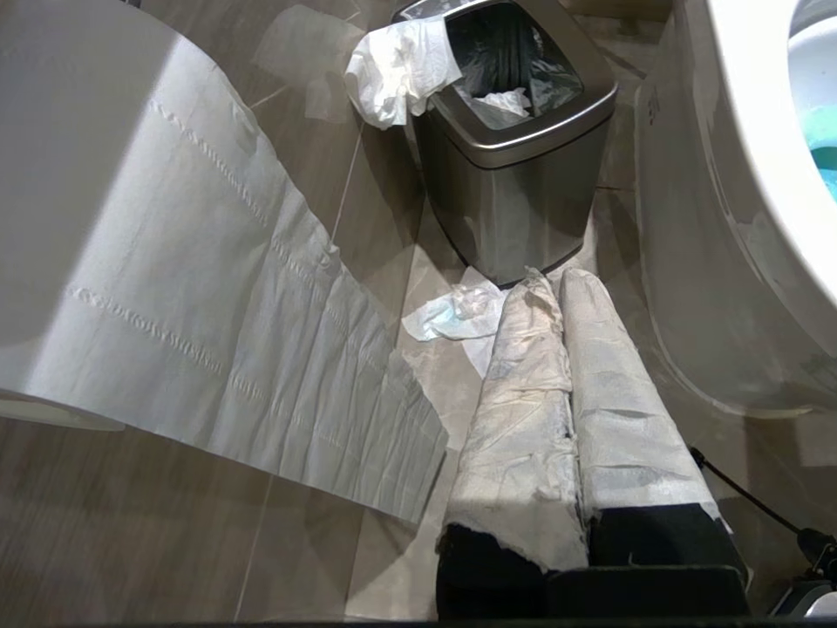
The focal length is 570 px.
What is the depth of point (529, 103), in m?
0.720
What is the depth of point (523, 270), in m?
0.792
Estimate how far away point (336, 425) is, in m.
0.314
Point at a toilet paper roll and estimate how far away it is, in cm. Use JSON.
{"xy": [158, 306], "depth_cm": 16.2}
